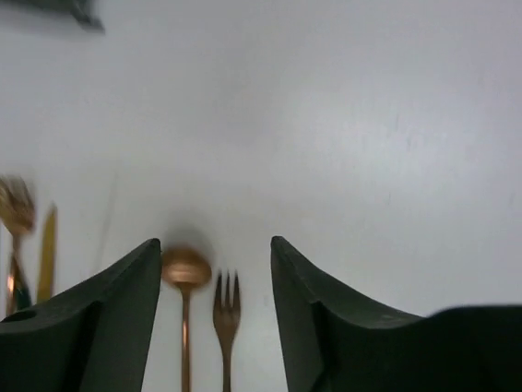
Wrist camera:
Looking at the image, how far left or right of the fingertips is the knife @ (49, 232)? Answer in millimetres. Number only. Use signs: + is right. Answer: -161
What is the fingertip distance to the copper fork @ (225, 310)? Answer in millimetres. Number only. Answer: 179
Determine the axial distance between the fingertips and the knife @ (49, 232). Answer in millimetres. Number only. Answer: 111
